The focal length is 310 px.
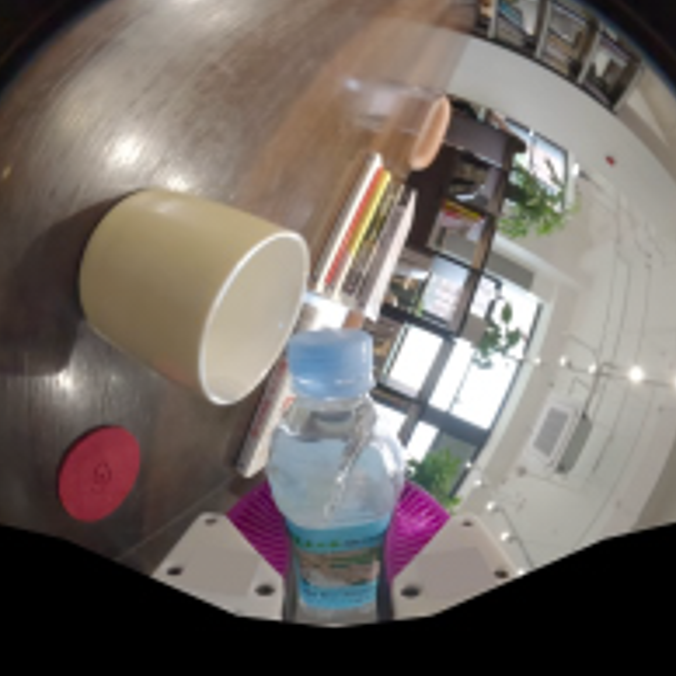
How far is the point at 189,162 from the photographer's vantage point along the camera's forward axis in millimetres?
141

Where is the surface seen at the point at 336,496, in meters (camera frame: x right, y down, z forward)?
(0.000, 0.051, 0.090)

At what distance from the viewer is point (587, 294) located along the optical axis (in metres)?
4.607

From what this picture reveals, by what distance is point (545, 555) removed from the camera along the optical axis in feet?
10.446

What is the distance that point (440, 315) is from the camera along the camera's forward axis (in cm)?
555.4

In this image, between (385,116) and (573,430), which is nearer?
(385,116)

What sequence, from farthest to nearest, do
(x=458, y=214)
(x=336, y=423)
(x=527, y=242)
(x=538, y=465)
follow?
1. (x=527, y=242)
2. (x=538, y=465)
3. (x=458, y=214)
4. (x=336, y=423)

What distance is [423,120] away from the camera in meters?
0.663

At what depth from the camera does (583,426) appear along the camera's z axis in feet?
8.542

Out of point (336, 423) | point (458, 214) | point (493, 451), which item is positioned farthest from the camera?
point (493, 451)

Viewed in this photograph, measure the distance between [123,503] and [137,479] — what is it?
2.9 centimetres

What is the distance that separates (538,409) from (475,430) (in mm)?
1429

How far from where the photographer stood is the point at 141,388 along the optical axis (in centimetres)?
18.2

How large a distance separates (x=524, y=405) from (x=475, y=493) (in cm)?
203.8

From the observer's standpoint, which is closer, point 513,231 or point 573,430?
point 513,231

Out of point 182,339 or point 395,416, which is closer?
point 182,339

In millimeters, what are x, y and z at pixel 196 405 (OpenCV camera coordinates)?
(-137, 65, 268)

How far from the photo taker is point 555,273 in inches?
194.67

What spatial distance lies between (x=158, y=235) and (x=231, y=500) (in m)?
0.531

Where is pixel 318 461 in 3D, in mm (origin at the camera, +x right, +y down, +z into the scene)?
(-6, 39, 92)

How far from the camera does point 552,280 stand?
208.13 inches

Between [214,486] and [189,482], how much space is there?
0.092 m

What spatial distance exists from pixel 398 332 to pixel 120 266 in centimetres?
547.9
